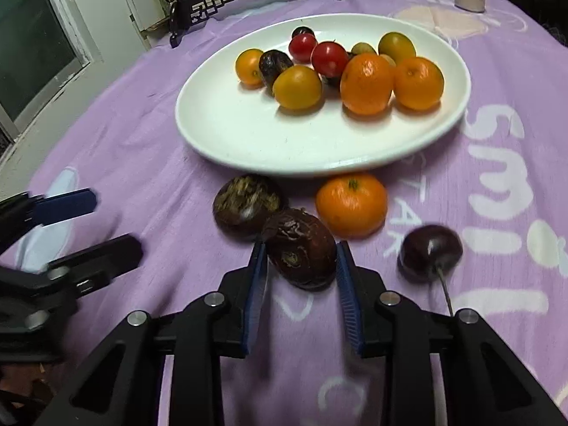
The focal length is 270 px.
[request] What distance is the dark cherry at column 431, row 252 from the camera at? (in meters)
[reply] Depth: 0.107 m.
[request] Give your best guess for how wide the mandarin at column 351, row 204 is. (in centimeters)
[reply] Around 3.8 cm across.
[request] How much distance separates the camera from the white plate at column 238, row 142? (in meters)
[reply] Around 0.200 m.
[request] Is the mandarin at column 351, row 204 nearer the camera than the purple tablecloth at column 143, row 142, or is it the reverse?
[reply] That's the mandarin.
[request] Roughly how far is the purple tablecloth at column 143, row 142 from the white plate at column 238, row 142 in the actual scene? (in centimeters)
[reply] I'd say 12.6 cm.
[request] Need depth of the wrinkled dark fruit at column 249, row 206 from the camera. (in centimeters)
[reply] I'd estimate 14.1 cm.
